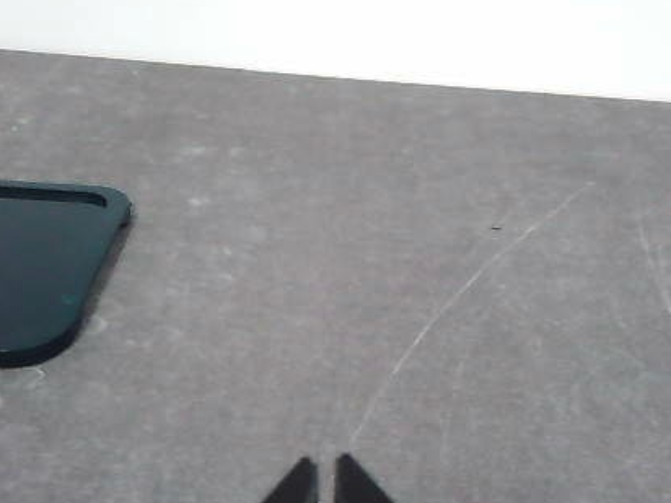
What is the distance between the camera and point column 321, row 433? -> Roughly 29.5 centimeters.
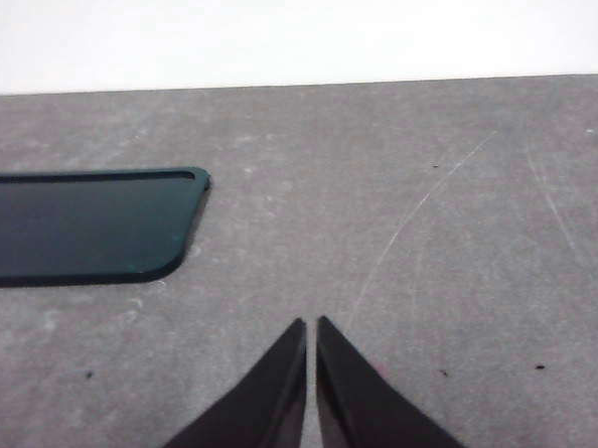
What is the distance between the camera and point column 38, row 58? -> Roughly 69.1 centimeters.
